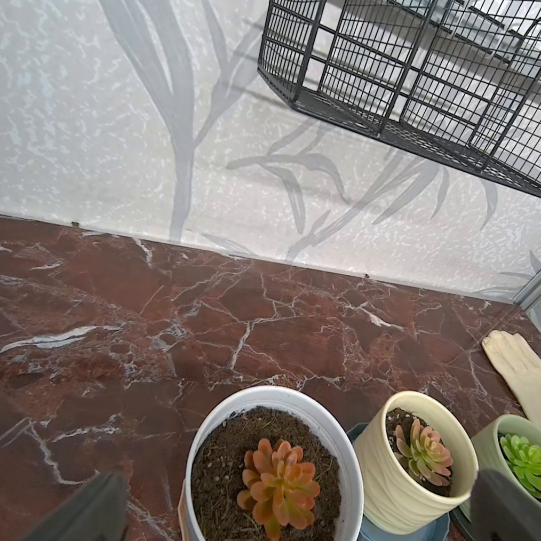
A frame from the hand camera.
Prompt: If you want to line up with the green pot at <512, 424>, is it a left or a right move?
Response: Right

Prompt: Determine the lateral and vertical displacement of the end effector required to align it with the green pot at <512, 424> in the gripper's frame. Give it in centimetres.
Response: Right by 25.5 centimetres / down by 23.8 centimetres

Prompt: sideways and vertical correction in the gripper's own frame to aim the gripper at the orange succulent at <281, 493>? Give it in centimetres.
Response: Left by 1.0 centimetres / down by 15.1 centimetres

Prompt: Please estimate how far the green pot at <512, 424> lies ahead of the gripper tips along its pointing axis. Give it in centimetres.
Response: 24.4 centimetres

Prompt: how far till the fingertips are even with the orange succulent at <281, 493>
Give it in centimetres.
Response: 10.3 centimetres

